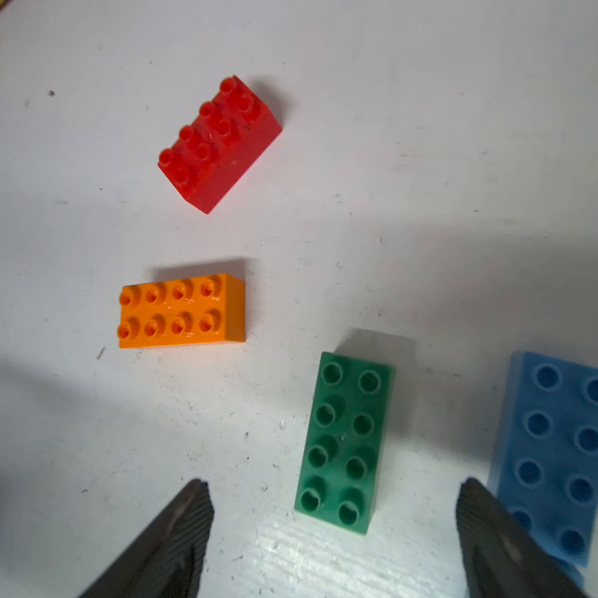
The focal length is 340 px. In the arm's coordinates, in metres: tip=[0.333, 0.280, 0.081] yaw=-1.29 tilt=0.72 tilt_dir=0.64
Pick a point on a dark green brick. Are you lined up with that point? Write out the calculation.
Dark green brick: pixel (344, 442)
Spot straight below the gripper: (370, 458)
Gap right in the image ≈ -0.010 m
Gap up in the image ≈ 0.006 m
Image right, in the arm's axes = (cos(yaw), sin(yaw)) = (cos(-1.29), sin(-1.29)) = (0.277, -0.961)
Image up, in the arm's axes = (-sin(yaw), cos(yaw)) = (0.961, 0.277)
Move = gap right · image right + gap up · image up = -0.010 · (0.277, -0.961) + 0.006 · (0.961, 0.277) = (0.003, 0.011) m
Goal = tip + move = (0.333, 0.280) + (0.003, 0.011) = (0.336, 0.291) m
Distance to move = √(0.003² + 0.011²) = 0.011 m
Lined up (within 0.02 m)? 0.011 < 0.02, so yes
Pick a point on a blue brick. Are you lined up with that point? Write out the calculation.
Blue brick: pixel (556, 454)
Spot straight below the gripper: (370, 458)
Gap right in the image ≈ 0.068 m
Gap up in the image ≈ 0.006 m
Image right, in the arm's axes = (cos(yaw), sin(yaw)) = (cos(-1.29), sin(-1.29)) = (0.277, -0.961)
Image up, in the arm's axes = (-sin(yaw), cos(yaw)) = (0.961, 0.277)
Move = gap right · image right + gap up · image up = 0.068 · (0.277, -0.961) + 0.006 · (0.961, 0.277) = (0.025, -0.064) m
Goal = tip + move = (0.333, 0.280) + (0.025, -0.064) = (0.358, 0.216) m
Distance to move = √(0.025² + (-0.064)²) = 0.069 m
Lined up (within 0.02 m)? 0.069 ≥ 0.02, so no
